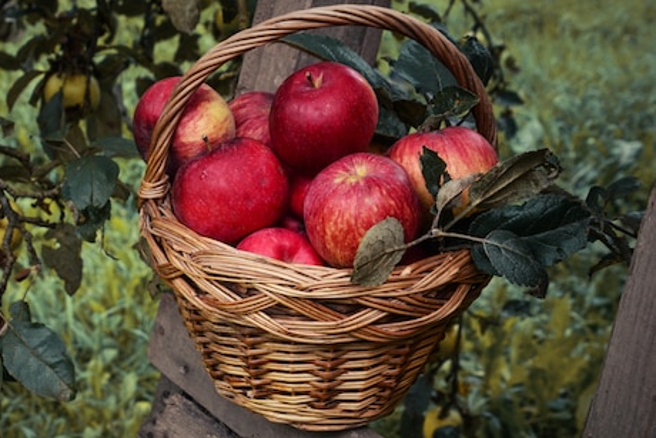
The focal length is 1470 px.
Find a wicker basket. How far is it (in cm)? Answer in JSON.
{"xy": [307, 307], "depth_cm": 94.5}
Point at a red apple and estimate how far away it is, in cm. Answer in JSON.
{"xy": [357, 204], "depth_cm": 96.1}
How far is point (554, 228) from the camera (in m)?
0.96
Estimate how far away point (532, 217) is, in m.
0.96
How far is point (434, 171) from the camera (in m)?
0.97
